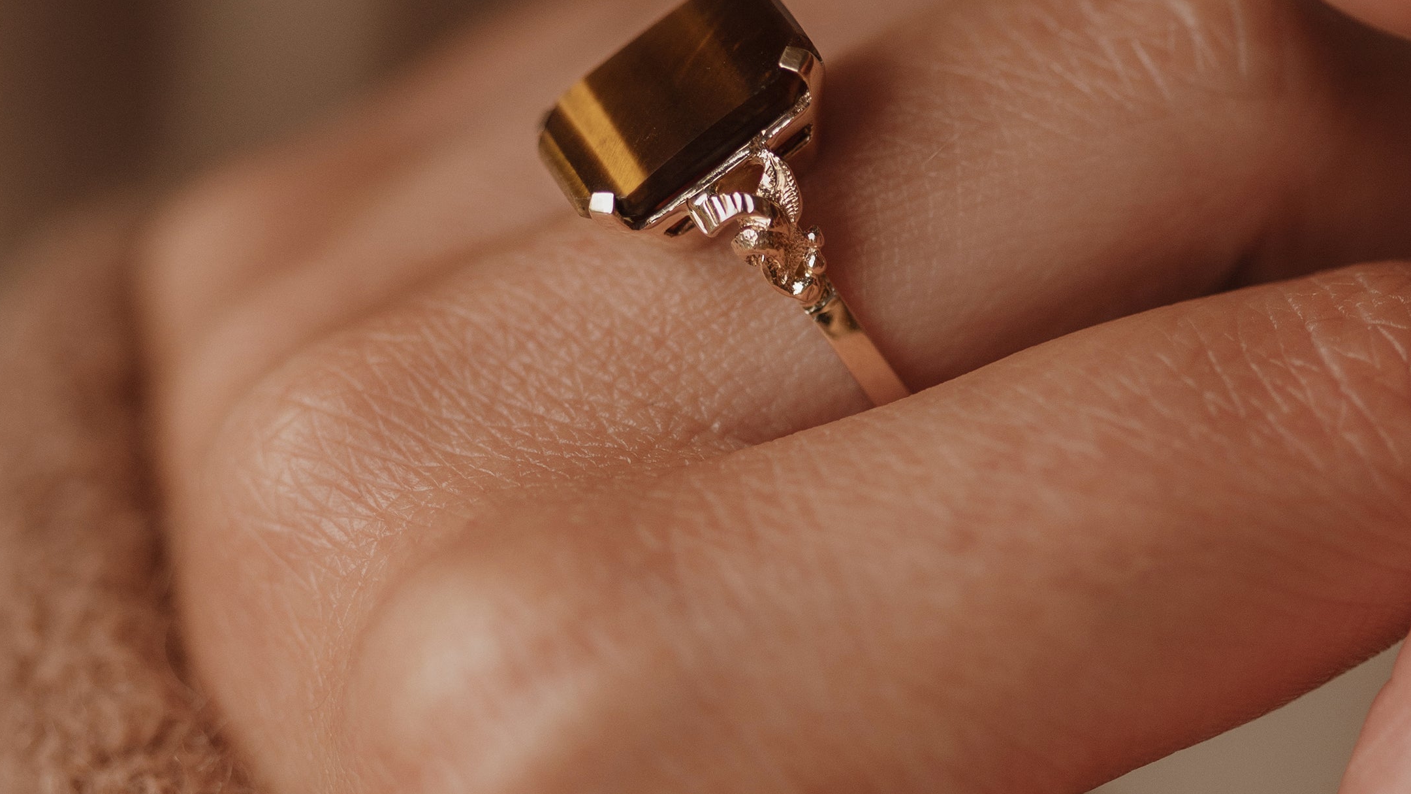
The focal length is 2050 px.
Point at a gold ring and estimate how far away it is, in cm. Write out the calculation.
Pixel: (713, 148)
Edges: (636, 41), (893, 397)
Size in the image = sqrt((893 - 636)^2 + (397 - 41)^2) = 439 px
Real size ≈ 2.0 cm
Distance from the camera = focal length * real size / size in the image = 2050 * 2.0 / 439 = 9.3 cm
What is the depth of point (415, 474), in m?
0.095
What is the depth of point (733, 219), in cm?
9.4
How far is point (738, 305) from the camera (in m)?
0.098
